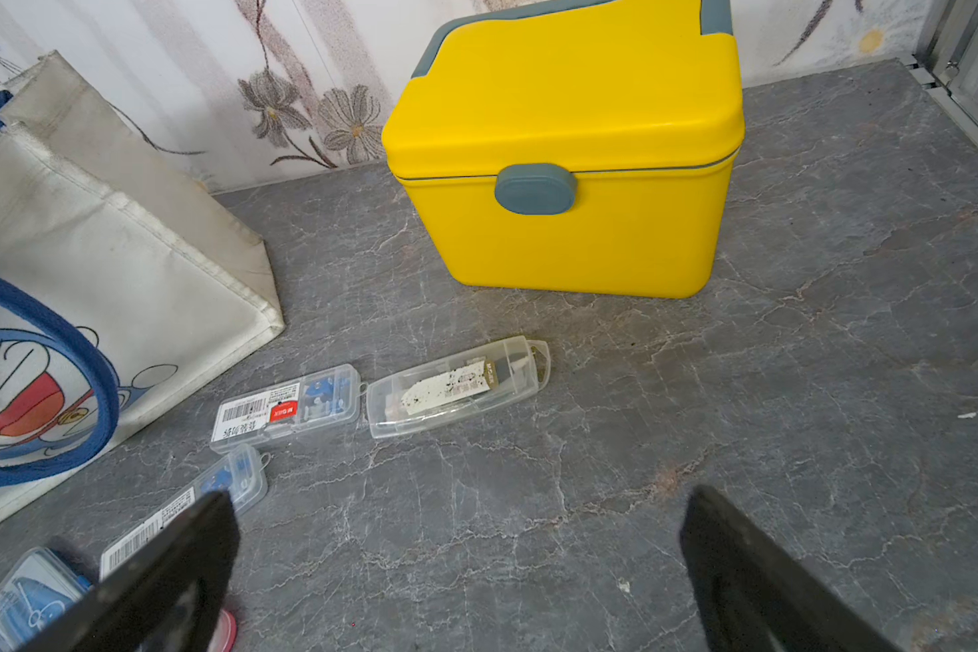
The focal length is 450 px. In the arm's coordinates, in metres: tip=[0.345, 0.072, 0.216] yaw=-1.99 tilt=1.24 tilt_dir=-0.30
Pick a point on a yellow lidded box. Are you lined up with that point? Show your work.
Yellow lidded box: pixel (563, 152)
Spot straight below the gripper: (575, 638)
Error right in the picture: about 0.045 m, ignoring height (the point only appears left of the landing spot because of the viewpoint)
Error up in the picture: about 0.182 m
Picture right, in the arm's axes = (cos(yaw), sin(yaw)) = (cos(-1.99), sin(-1.99)) = (-0.407, -0.913)
Picture up, in the arm's axes = (-sin(yaw), cos(yaw)) = (0.913, -0.407)
Move = error right * picture right + error up * picture up = 0.045 * (-0.407, -0.913) + 0.182 * (0.913, -0.407) = (0.148, -0.115) m
Goal = tip + move = (0.345, 0.072) + (0.148, -0.115) = (0.493, -0.043) m
Distance to move = sqrt(0.148^2 + (-0.115)^2) = 0.187 m
Lined up (within 0.02 m)? 0.187 >= 0.02, so no
